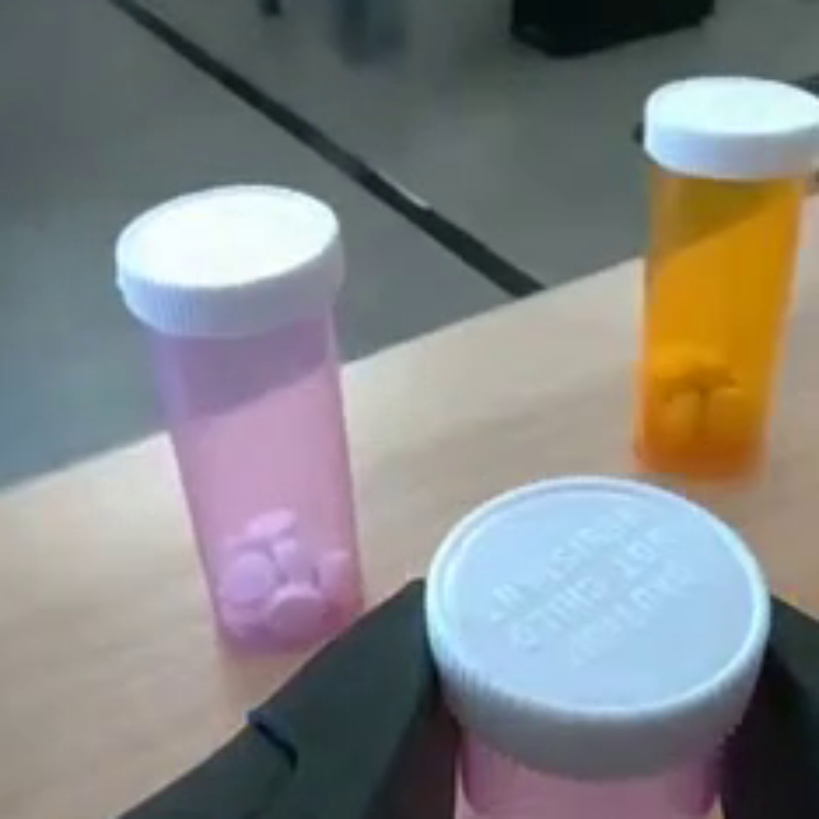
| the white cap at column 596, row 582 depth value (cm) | 9.0 |
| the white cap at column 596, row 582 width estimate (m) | 0.026 |
